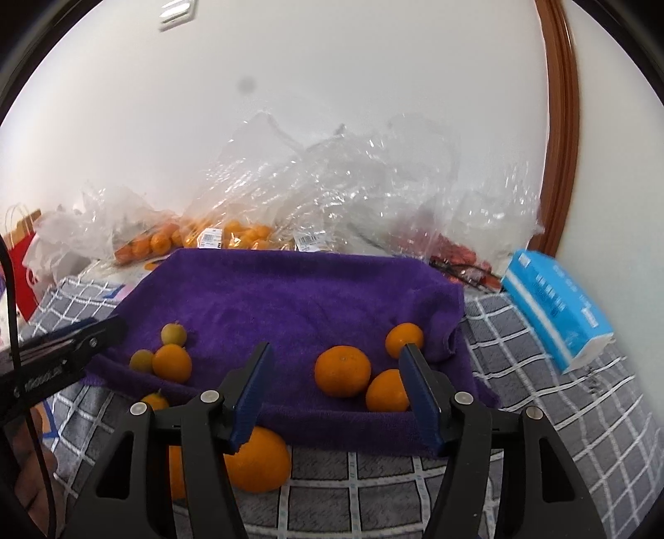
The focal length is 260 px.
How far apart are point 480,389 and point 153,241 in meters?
0.50

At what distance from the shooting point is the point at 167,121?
334 millimetres

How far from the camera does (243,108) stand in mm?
340

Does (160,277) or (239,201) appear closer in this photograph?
(160,277)

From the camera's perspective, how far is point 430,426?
66 mm

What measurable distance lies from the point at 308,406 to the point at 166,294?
0.21 m

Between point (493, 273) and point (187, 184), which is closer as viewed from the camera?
point (493, 273)

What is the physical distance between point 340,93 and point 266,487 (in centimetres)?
48.3

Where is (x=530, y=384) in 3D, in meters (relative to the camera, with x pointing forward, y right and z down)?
(0.167, 0.173, 0.092)

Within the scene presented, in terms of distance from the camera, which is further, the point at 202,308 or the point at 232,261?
the point at 232,261

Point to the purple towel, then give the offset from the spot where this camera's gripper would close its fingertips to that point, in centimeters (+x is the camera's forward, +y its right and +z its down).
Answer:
[298, 299], offset (14.6, -4.3, -1.8)

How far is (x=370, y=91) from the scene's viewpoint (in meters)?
0.33

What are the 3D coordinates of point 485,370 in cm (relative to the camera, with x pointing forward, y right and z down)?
(19.8, 13.7, 8.1)

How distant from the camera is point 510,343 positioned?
214 millimetres

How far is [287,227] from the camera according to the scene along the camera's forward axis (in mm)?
333

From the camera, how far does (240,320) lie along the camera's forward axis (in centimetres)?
24.3

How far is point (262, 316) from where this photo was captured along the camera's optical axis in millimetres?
251

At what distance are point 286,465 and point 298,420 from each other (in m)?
0.03
